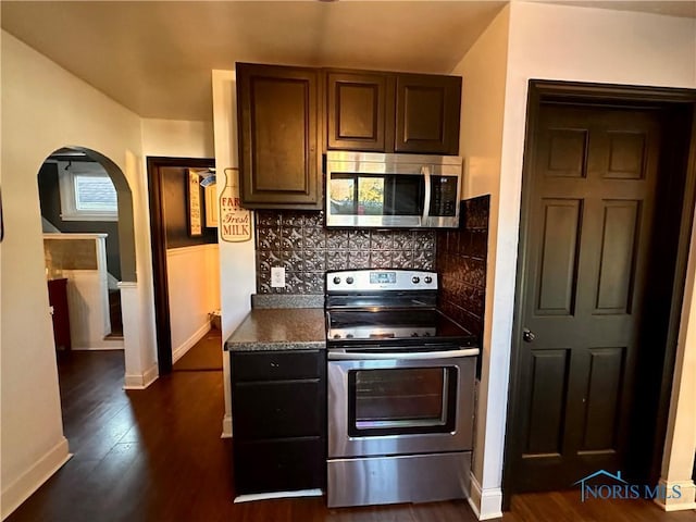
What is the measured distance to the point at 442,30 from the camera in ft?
5.33

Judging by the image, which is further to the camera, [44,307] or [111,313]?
[111,313]

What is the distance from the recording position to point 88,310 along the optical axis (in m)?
3.80

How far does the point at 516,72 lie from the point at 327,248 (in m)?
1.41

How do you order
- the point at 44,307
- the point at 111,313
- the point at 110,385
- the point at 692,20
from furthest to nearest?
the point at 111,313 → the point at 110,385 → the point at 44,307 → the point at 692,20

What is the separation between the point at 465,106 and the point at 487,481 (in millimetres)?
2017

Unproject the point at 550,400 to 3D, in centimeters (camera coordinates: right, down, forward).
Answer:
(112, 77, 179)

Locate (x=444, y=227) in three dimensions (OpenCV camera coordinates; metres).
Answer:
(0.56, -0.19, 1.89)

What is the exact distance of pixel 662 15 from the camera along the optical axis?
1498 mm

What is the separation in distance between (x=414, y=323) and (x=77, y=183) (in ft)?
17.1

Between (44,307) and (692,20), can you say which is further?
(44,307)

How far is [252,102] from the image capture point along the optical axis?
70.6 inches

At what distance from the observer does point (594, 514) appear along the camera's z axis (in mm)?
1688

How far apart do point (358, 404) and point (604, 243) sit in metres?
1.55

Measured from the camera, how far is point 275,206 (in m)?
1.89

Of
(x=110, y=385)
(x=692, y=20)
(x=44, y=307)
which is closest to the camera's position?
(x=692, y=20)

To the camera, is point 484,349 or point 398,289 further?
point 398,289

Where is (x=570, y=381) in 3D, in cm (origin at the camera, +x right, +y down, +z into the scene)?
(121, 66, 178)

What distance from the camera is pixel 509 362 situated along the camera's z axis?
1.62 m

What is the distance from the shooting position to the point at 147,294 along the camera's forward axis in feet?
9.91

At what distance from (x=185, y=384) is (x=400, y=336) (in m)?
2.39

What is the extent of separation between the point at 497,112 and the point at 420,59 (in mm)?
683

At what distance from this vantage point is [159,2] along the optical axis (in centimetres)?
144
